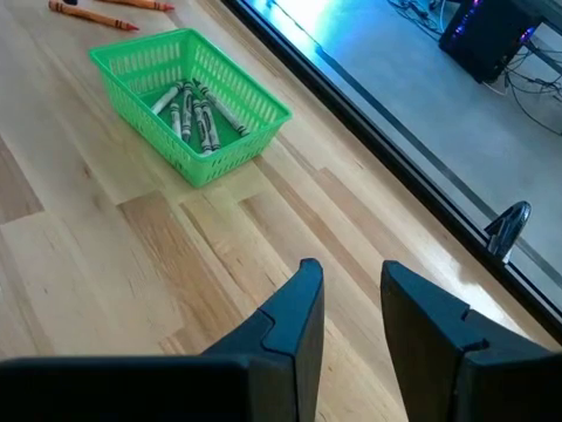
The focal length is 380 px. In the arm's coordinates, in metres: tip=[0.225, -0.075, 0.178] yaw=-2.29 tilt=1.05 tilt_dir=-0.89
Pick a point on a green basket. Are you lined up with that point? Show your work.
Green basket: at (144, 63)
Going straight down, the gripper lands at: (254, 408)
Error right in the picture ≈ -0.147 m
Error up in the picture ≈ 0.285 m
Picture right, in the arm's axes = (cos(yaw), sin(yaw)) = (cos(-2.29), sin(-2.29)) = (-0.659, -0.752)
Picture up, in the arm's axes = (-sin(yaw), cos(yaw)) = (0.752, -0.659)
Move = error right × picture right + error up × picture up = -0.147 × (-0.659, -0.752) + 0.285 × (0.752, -0.659) = (0.311, -0.077) m
New position = tip + move = (0.225, -0.075) + (0.311, -0.077) = (0.536, -0.152) m
Distance to move = √(0.311² + (-0.077)²) = 0.320 m
Lined up (within 0.02 m)? 0.320 ≥ 0.02, so no
